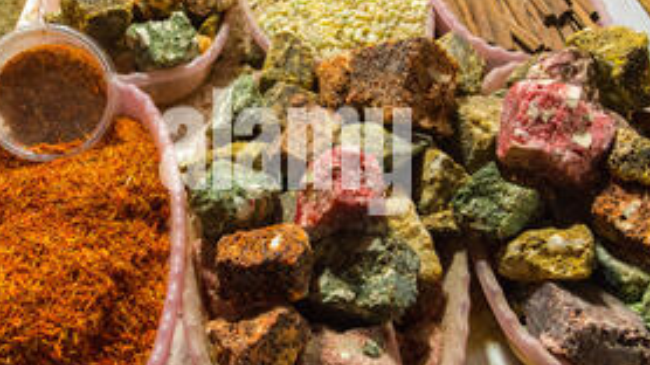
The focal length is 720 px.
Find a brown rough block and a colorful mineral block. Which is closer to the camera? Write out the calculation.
Brown rough block: at (393, 80), depth ≈ 64.6 cm
Colorful mineral block: at (588, 328), depth ≈ 53.2 cm
Comparison: 53.2 < 64.6
Closer to the camera: colorful mineral block
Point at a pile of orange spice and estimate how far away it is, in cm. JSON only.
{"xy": [43, 295], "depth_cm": 56.4}
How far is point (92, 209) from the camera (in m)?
0.63
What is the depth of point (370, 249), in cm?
57.4
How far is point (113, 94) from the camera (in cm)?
74.2
